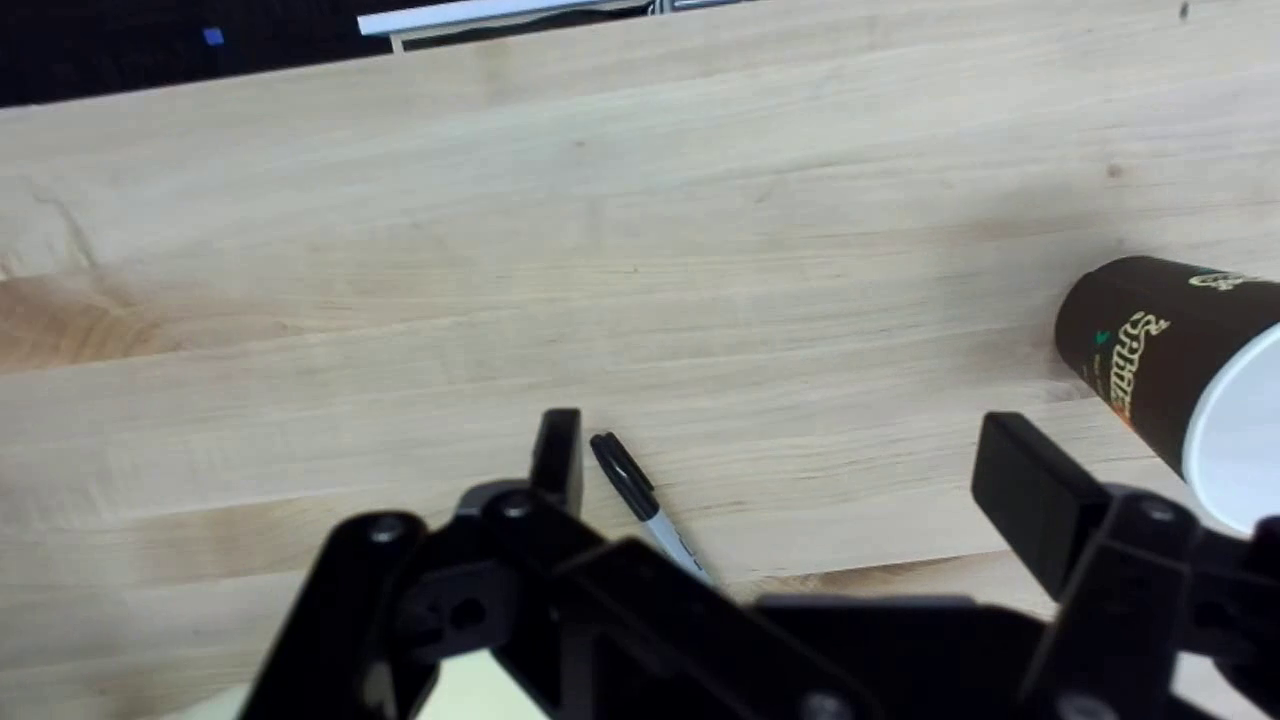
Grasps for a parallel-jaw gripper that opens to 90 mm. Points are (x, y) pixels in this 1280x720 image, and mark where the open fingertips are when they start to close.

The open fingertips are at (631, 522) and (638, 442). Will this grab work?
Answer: No

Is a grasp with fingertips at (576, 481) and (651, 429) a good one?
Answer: Yes

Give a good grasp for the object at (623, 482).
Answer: [[608, 505], [671, 472]]

